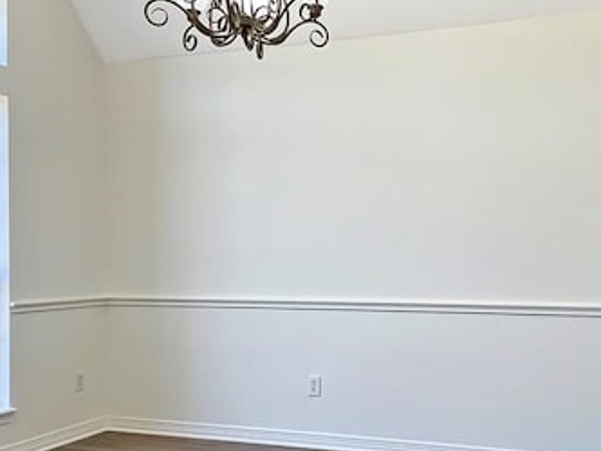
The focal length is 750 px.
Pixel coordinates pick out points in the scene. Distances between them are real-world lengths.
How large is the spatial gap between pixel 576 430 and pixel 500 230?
116 centimetres

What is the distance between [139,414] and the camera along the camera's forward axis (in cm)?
510

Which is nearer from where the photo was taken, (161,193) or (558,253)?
(558,253)

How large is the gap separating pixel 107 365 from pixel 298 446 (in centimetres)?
151

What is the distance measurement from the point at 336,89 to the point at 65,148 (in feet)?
5.88

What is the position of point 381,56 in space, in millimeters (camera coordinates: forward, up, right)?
(4469, 995, 484)

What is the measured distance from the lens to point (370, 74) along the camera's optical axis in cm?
449

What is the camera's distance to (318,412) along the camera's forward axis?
180 inches

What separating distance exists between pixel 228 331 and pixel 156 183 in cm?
111

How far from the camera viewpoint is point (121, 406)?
17.0ft

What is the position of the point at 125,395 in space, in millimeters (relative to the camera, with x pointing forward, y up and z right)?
(5165, -1161, -1182)

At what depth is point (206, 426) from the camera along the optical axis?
4879 mm

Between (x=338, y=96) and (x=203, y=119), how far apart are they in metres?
0.95

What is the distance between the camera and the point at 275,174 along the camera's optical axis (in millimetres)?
4731

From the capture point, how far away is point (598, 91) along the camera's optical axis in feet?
13.0

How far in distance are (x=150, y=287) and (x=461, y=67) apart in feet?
8.12

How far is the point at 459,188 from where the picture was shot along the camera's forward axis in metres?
4.23

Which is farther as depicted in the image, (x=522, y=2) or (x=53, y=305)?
(x=53, y=305)

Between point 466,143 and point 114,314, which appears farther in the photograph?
point 114,314

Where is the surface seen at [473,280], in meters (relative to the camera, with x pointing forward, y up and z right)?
(4.19, -0.31, 0.98)

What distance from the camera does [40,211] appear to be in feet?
15.6
